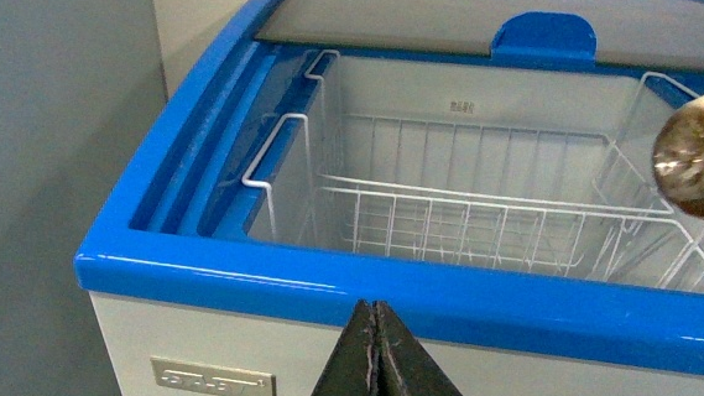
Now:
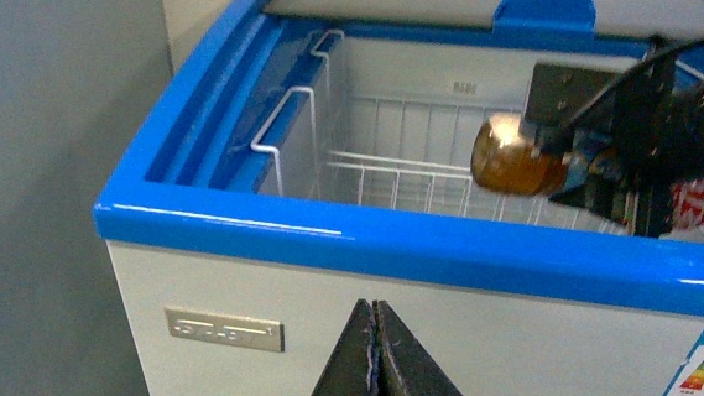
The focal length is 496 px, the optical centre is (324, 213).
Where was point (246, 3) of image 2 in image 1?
[238, 29]
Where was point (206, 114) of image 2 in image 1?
[195, 151]
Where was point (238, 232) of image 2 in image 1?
[226, 285]
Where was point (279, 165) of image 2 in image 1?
[271, 199]
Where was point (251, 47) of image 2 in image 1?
[244, 76]
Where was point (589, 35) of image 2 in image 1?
[589, 63]
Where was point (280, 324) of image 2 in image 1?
[271, 376]
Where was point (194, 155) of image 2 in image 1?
[183, 196]
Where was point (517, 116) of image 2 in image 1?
moved
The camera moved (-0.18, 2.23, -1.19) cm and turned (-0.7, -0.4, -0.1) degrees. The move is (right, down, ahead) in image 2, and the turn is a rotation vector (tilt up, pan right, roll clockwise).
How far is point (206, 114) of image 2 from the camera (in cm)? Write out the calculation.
Same point in image 1: (195, 151)
Lens distortion: small
With the camera's turn undone = (195, 151) rotated by (0.7, 0.4, 0.1) degrees = (199, 145)
Parallax in y = 145 - 114 = 31 px
Pixels from centre = 145 - 213 = -68 px
Depth = (focal length * move down - pixels from centre * move ahead) / parallax = (496 * 2.23 - (-68) * (-1.19)) / 31 = (1106.08 - 80.92) / 31 = 1025.16 / 31 = 33.1 cm
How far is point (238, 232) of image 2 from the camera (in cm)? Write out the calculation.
Same point in image 1: (226, 285)
Lens distortion: small
With the camera's turn undone = (226, 285) rotated by (0.7, 0.4, 0.1) degrees = (230, 279)
Parallax in y = 279 - 232 = 47 px
Pixels from centre = 279 - 213 = 66 px
Depth = (focal length * move down - pixels from centre * move ahead) / parallax = (496 * 2.23 - 66 * (-1.19)) / 47 = (1106.08 - (-78.54)) / 47 = 1184.62 / 47 = 25.2 cm
